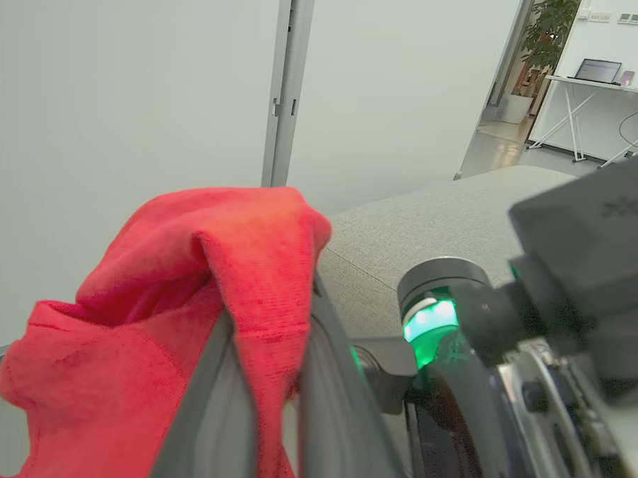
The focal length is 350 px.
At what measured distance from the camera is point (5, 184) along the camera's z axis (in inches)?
17.85

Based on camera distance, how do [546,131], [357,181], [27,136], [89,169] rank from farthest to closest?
[546,131] > [357,181] > [89,169] > [27,136]

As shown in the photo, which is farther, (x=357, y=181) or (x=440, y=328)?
(x=357, y=181)

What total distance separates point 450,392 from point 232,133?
2.225 ft

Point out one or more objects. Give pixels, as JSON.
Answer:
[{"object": "fabric", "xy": [132, 335]}]

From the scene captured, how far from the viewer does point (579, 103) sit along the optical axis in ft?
11.139

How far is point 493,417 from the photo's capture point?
0.097 meters

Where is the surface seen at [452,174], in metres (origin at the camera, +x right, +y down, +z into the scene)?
(0.524, -0.254, 1.456)

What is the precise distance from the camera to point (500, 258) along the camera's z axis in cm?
54.8

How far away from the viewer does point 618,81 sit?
3144mm

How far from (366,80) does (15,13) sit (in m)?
0.729

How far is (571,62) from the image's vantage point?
338.6 cm

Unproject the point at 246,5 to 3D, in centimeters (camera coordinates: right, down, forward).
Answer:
(-12.8, -41.5, 60.1)

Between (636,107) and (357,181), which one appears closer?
(357,181)

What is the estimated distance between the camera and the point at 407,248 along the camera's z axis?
0.555m

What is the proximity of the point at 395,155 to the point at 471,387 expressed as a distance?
1.087 meters

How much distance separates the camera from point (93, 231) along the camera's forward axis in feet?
1.884

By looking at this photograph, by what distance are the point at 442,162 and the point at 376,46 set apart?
24.05 inches
